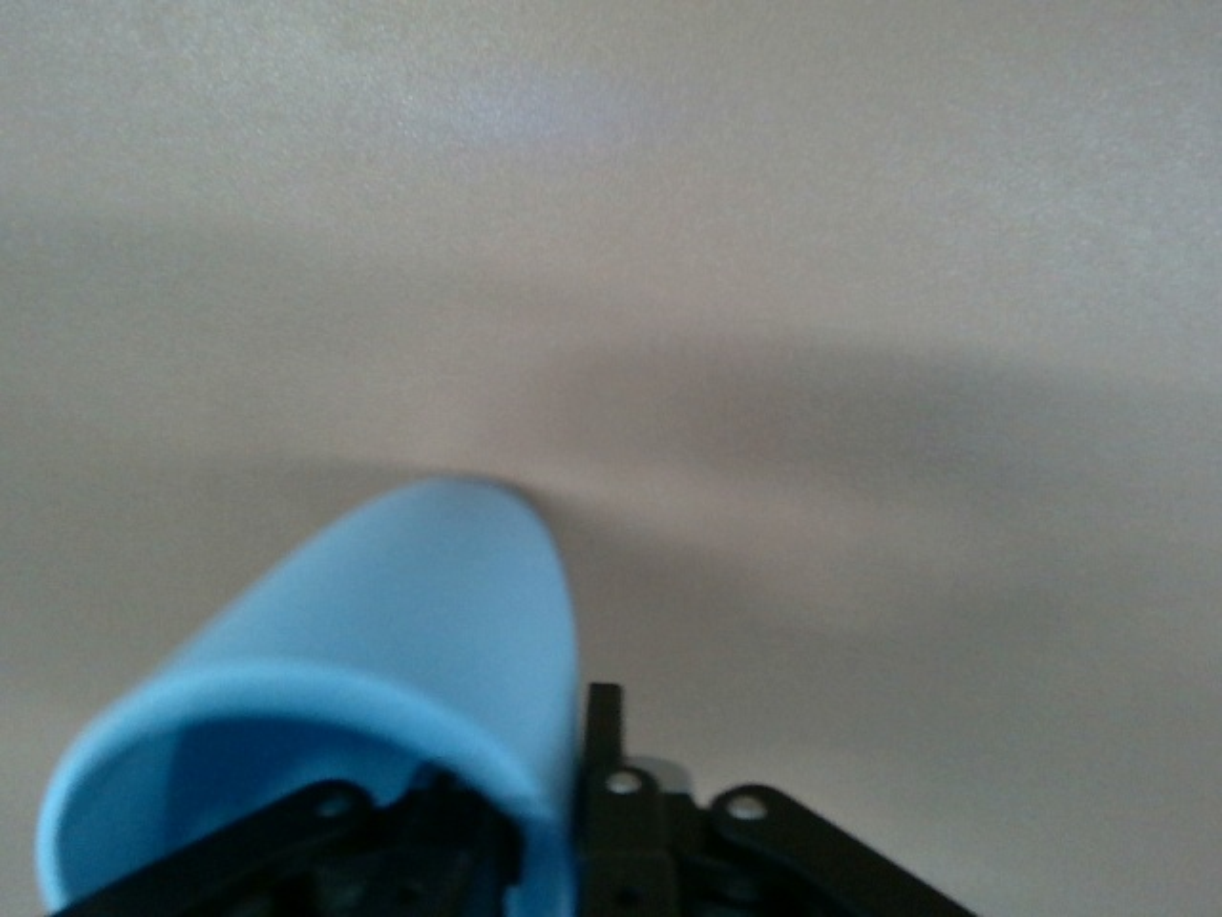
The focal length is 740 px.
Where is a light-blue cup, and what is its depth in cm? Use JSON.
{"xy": [409, 640], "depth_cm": 11.9}
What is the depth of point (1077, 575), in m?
0.20
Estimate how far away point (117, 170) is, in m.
0.17
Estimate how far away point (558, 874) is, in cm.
11.3
